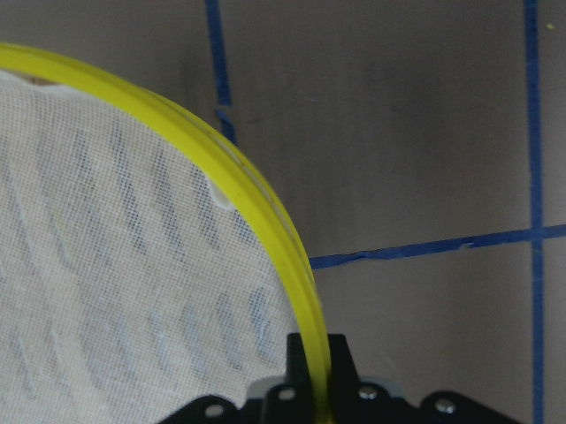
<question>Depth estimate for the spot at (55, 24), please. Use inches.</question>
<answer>11.9 inches</answer>
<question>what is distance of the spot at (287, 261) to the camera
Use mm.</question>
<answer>111 millimetres</answer>
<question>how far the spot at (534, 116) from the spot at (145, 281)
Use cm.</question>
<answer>31.2 centimetres</answer>
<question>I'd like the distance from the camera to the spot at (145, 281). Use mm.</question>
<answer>152 millimetres</answer>
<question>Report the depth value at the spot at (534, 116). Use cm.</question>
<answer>31.7 centimetres</answer>
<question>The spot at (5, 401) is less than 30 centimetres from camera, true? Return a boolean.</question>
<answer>true</answer>
